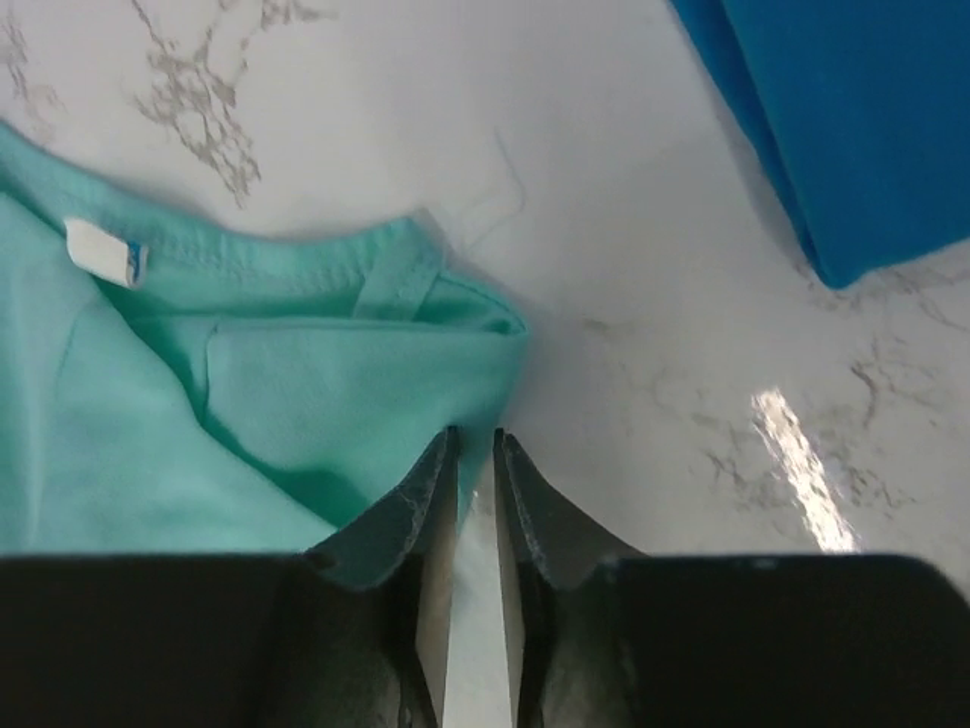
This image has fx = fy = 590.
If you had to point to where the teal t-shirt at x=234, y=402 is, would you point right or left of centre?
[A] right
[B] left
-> B
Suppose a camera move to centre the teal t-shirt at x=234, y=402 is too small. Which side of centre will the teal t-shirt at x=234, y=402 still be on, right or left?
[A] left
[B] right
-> A
